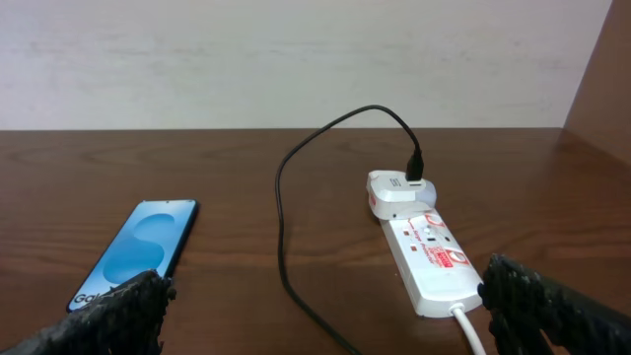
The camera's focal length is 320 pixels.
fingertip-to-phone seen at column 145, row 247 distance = 0.295 m
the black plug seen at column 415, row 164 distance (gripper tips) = 0.279 m
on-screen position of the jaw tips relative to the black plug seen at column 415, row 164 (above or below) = below
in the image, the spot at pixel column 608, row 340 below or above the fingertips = below
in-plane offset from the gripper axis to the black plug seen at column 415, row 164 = 0.110 m right and 0.060 m down
